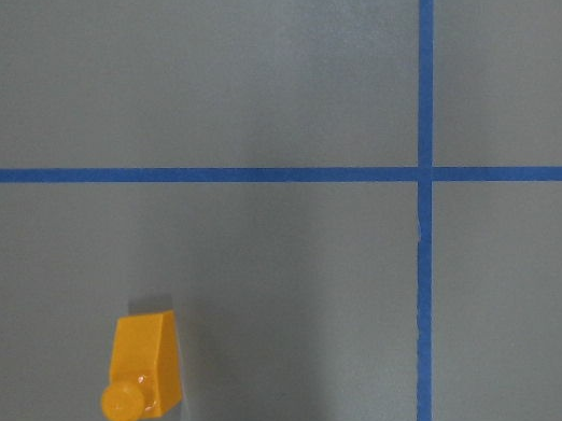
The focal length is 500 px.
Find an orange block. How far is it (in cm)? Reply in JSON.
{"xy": [143, 390], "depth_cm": 30.5}
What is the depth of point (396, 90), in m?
0.343
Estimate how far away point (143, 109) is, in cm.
34.8
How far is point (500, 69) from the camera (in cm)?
34.0
